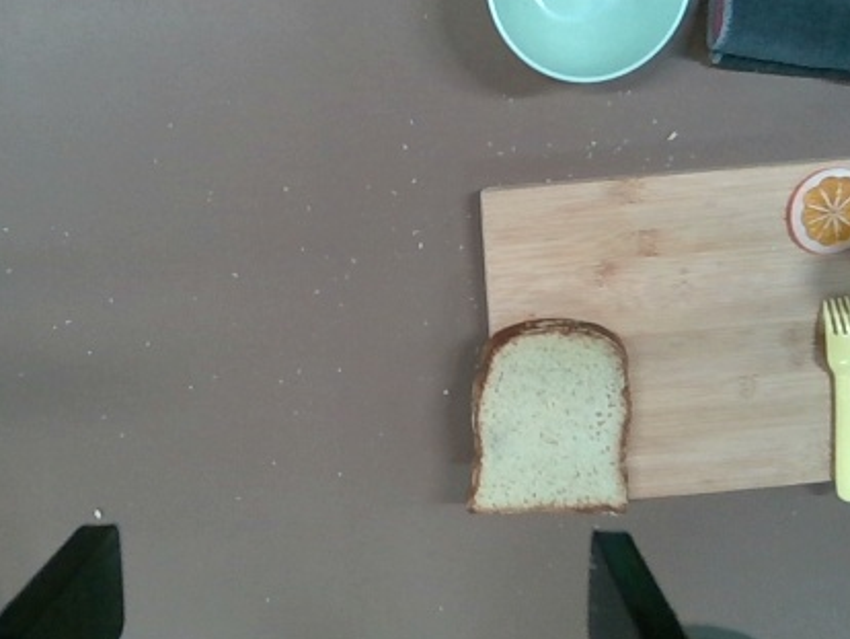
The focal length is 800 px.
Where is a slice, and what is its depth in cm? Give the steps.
Pixel: (549, 381)
Opposite edges: (475, 414), (629, 418)
Size in pixels = sqrt((629 - 475)^2 + (418 - 414)^2) = 154 px
Real size: about 10.7 cm
Distance = focal length * real size / size in pixels = 800 * 10.7 / 154 = 55.6 cm
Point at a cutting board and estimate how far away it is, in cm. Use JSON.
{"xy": [682, 261], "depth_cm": 54.0}
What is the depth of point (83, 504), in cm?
60.2
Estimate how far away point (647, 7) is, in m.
0.479
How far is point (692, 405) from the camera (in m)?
0.567
